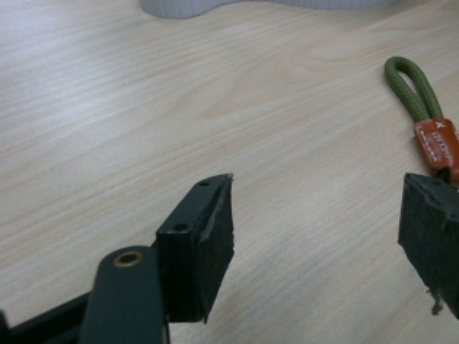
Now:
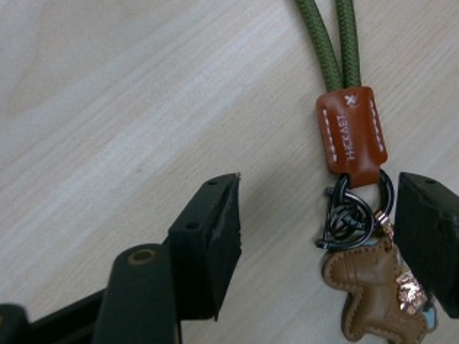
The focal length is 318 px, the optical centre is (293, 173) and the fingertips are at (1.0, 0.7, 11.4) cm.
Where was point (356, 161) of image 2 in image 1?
[453, 160]
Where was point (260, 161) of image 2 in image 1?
[373, 163]
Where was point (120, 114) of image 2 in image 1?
[274, 125]
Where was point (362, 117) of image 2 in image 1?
[450, 137]
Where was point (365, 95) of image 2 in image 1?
[449, 124]
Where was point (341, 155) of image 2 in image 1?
[440, 155]
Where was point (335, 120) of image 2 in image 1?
[431, 134]
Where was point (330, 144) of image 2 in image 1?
[429, 152]
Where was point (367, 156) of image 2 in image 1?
out of view
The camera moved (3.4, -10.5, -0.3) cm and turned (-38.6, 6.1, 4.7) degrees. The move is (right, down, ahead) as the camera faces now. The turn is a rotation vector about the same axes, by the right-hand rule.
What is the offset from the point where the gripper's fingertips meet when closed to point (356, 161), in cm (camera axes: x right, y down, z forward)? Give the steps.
In image 1: (453, 160)
Lens distortion: small
Without the rotation = (453, 160) rotated by (38.6, -6.1, -4.7) degrees = (443, -112)
Parallax in y = -112 - 161 = -273 px
Pixels from centre = -112 - 173 = -285 px
Depth = (focal length × move down - pixels from centre × move ahead) / parallax = (318 × (-10.5) - (-285) × (-0.3)) / (-273) = (-3339 - 85.5) / (-273) = -3424.5 / (-273) = 12.5 cm
Right of the camera = (x - centre x) × depth / focal length = (356 - 293) × 12.5 / 318 = 2.5 cm
Down from the camera = (y - centre y) × depth / focal length = (161 - 173) × 12.5 / 318 = -0.5 cm
From the fingertips = (right, down, depth) - fingertips = (2.5, -0.5, 12.5) - (1.0, 0.7, 11.4) = (1.5, -1.2, 1.1) cm
Between the fingers? no
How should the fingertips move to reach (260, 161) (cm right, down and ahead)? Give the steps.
In image 1: (373, 163)
Lens distortion: small
Without the rotation = (373, 163) rotated by (38.6, -6.1, -4.7) degrees = (344, -102)
Parallax in y = -102 - 161 = -263 px
Pixels from centre = -102 - 173 = -275 px
Depth = (focal length × move down - pixels from centre × move ahead) / parallax = (318 × (-10.5) - (-275) × (-0.3)) / (-263) = (-3339 - 82.5) / (-263) = -3421.5 / (-263) = 13.0 cm
Right of the camera = (x - centre x) × depth / focal length = (260 - 293) × 13.0 / 318 = -1.3 cm
Down from the camera = (y - centre y) × depth / focal length = (161 - 173) × 13.0 / 318 = -0.5 cm
From the fingertips = (right, down, depth) - fingertips = (-1.3, -0.5, 13.0) - (1.0, 0.7, 11.4) = (-2.3, -1.2, 1.6) cm
Between the fingers? no
